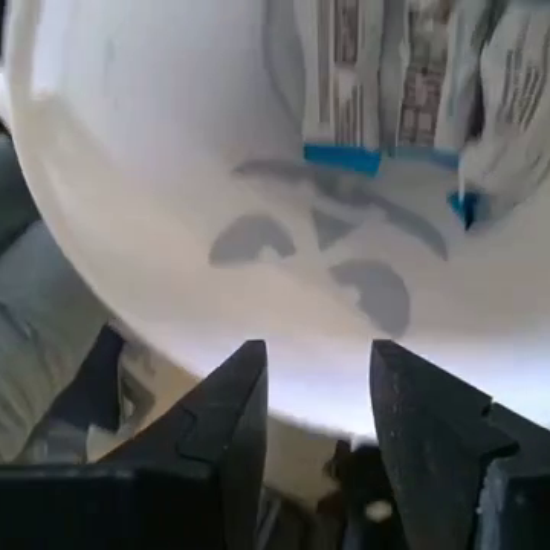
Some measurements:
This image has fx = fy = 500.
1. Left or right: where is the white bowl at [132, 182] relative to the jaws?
Left
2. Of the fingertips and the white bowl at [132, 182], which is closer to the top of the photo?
The white bowl at [132, 182]
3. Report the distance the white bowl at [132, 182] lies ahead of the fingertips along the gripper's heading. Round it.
Approximately 2 in
